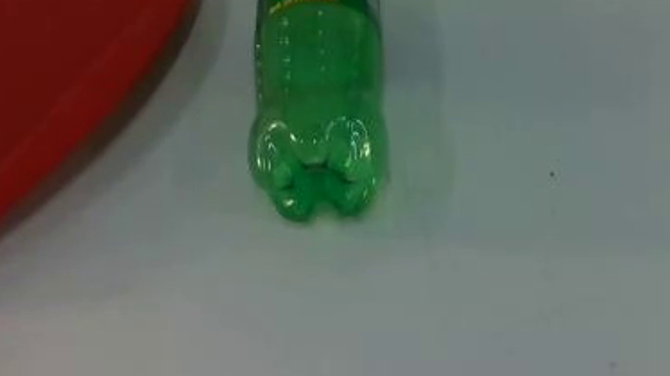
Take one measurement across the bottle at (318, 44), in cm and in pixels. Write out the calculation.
Physical size ~ 6.0 cm
Endpoints: (255, 44), (380, 44)
Size in the image = 380 - 255 = 125 px
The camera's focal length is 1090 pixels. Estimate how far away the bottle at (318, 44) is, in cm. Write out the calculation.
Distance = focal length * physical size / size in the image = 1090 * 6.0 / 125 = 52.3 cm
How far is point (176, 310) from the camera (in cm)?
48.1
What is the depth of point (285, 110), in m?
0.49
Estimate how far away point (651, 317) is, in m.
0.48
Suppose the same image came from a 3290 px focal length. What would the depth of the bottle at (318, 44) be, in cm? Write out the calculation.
Distance = focal length * physical size / size in the image = 3290 * 6.0 / 125 = 157.9 cm
